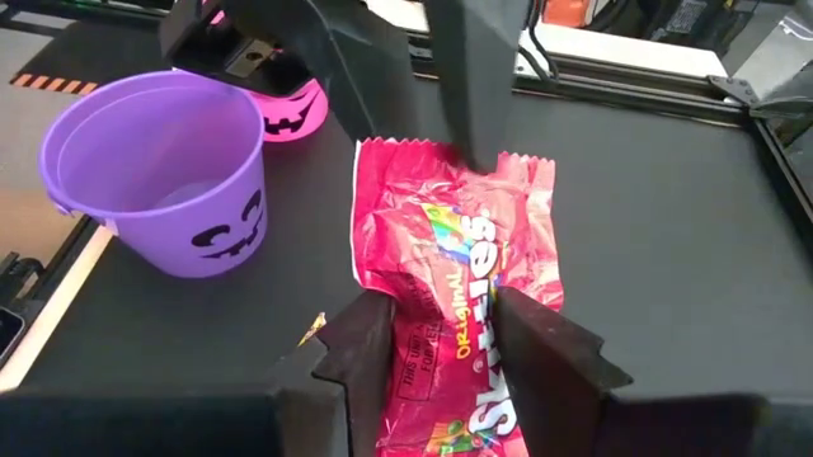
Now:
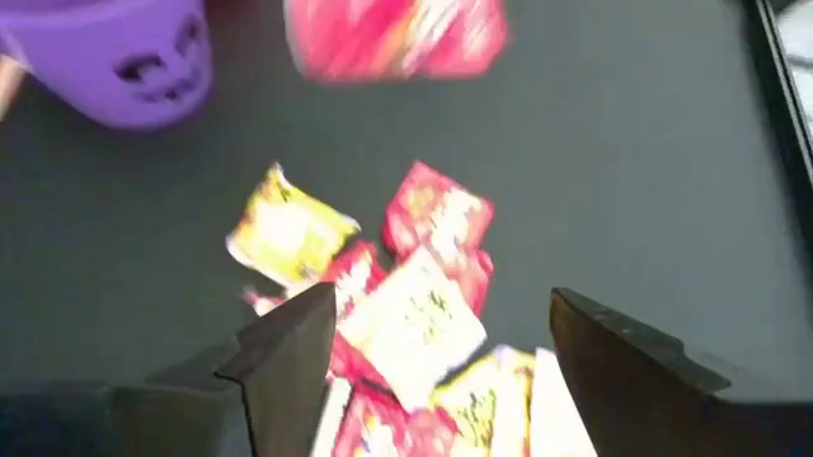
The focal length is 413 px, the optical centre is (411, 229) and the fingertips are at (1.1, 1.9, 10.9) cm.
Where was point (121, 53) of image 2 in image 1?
[199, 230]
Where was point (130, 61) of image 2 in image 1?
[205, 233]
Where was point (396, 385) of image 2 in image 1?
out of view
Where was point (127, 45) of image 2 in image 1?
[205, 223]
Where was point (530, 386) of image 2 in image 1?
out of view
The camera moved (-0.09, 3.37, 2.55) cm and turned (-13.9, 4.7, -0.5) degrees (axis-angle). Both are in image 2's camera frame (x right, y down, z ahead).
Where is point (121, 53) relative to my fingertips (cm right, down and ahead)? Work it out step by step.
In image 1: (199, 230)
Lens distortion: small
With the camera's turn undone = (199, 230) rotated by (13.9, -4.7, 0.5) degrees = (147, 123)
Parallax in y = 123 - 53 = 70 px
Pixels from centre = 123 - 229 = -106 px
Depth = (focal length * move down - pixels from centre * move ahead) / parallax = (413 * 3.37 - (-106) * 2.55) / 70 = (1391.81 - (-270.3)) / 70 = 1662.11 / 70 = 23.7 cm
Right of the camera: about -16.9 cm
Down from the camera: about -10.2 cm
Offset = (right, down, depth) - fingertips = (-16.9, -10.2, 23.7) - (1.1, 1.9, 10.9) = (-18.0, -12.1, 12.8) cm
Between the fingers? no
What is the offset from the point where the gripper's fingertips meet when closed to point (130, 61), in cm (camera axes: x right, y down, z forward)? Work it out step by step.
In image 1: (205, 233)
Lens distortion: small
With the camera's turn undone = (205, 233) rotated by (13.9, -4.7, 0.5) degrees = (154, 127)
Parallax in y = 127 - 61 = 66 px
Pixels from centre = 127 - 229 = -102 px
Depth = (focal length * move down - pixels from centre * move ahead) / parallax = (413 * 3.37 - (-102) * 2.55) / 66 = (1391.81 - (-260.1)) / 66 = 1651.91 / 66 = 25.0 cm
Right of the camera: about -17.2 cm
Down from the camera: about -10.3 cm
Offset = (right, down, depth) - fingertips = (-17.2, -10.3, 25.0) - (1.1, 1.9, 10.9) = (-18.3, -12.2, 14.1) cm
Between the fingers? no
